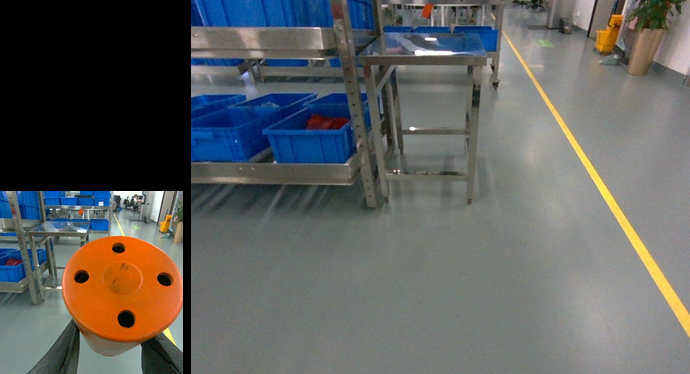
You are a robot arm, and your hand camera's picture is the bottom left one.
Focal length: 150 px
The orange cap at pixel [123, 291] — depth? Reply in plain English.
Looking through the camera, the orange cap at pixel [123, 291] is about 6.8 centimetres away.

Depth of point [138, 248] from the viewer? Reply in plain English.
In this image, the depth of point [138, 248] is roughly 6.9 centimetres.

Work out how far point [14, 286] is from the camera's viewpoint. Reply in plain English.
From the viewpoint of this photo, point [14, 286] is 141.8 centimetres away.

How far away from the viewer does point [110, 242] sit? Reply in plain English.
Point [110, 242] has a depth from the camera of 7.0 centimetres.

